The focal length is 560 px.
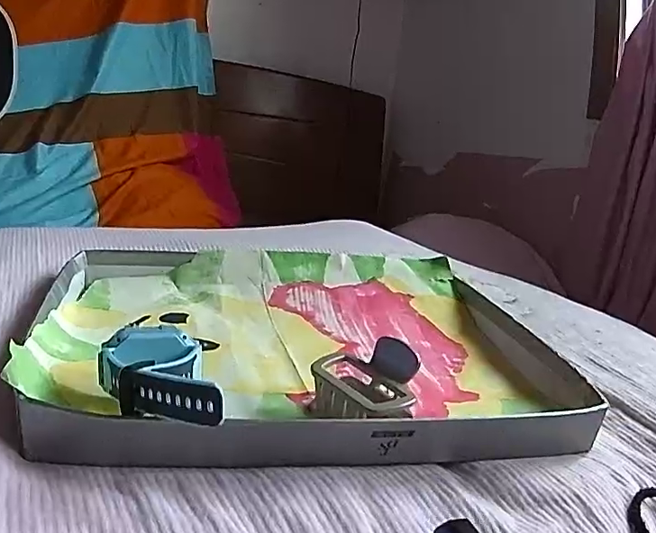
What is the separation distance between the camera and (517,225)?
1.420 meters

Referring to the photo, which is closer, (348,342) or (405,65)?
(348,342)

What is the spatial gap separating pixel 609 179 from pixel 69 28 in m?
1.395

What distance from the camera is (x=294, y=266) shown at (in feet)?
1.600

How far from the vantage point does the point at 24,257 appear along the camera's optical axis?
1.404ft

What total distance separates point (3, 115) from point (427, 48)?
53.50 inches

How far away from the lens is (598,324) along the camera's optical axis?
0.525 m

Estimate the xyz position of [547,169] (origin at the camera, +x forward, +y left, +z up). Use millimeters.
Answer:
(1338, -568, 261)

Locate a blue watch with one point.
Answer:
[158, 363]

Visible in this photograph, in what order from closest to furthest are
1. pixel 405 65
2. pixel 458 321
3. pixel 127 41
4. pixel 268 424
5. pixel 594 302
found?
pixel 268 424 → pixel 458 321 → pixel 594 302 → pixel 127 41 → pixel 405 65

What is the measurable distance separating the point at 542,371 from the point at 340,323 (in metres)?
0.166

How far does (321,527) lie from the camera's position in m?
0.218

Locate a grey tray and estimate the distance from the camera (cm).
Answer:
[295,441], 25.1 cm

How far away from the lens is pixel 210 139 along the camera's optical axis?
5.186 ft

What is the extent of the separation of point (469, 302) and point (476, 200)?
3.784ft

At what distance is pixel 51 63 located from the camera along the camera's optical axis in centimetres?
129.4

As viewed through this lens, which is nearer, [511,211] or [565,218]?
[565,218]

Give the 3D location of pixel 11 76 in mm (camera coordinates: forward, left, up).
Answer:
(1242, 792, 542)

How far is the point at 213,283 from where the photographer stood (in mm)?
459
